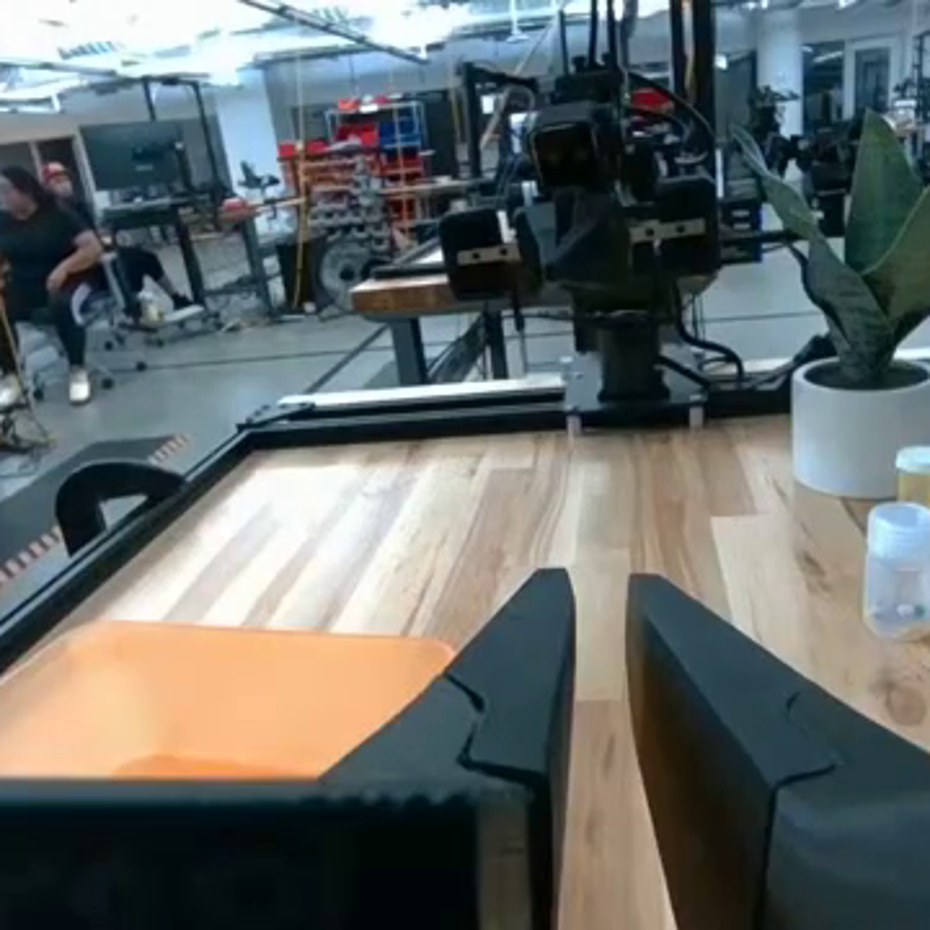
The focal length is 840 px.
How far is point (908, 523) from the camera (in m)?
0.404
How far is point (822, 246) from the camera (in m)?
0.522
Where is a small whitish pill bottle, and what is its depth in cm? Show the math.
Position in the image: (900, 564)
Edge pixels: (901, 505), (901, 639)
Size in pixels = 639 − 505 = 134 px
Actual size ≈ 6.9 cm
Depth = focal length × actual size ÷ size in pixels = 840 × 6.9 ÷ 134 = 43.3 cm
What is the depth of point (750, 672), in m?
0.076
